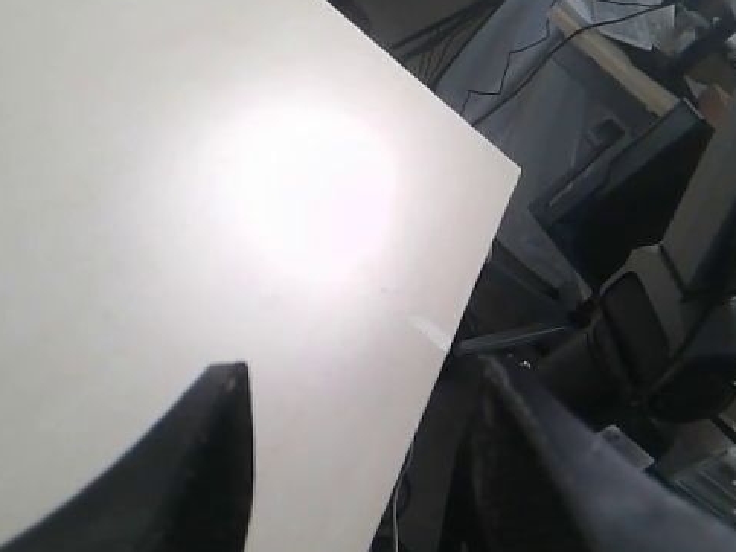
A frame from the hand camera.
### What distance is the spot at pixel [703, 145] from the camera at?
Around 137.4 centimeters.

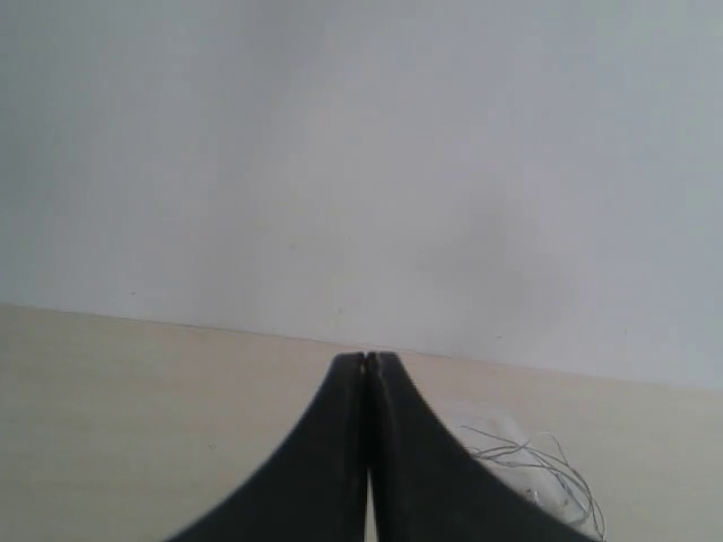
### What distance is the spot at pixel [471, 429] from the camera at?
Around 62.7 centimeters.

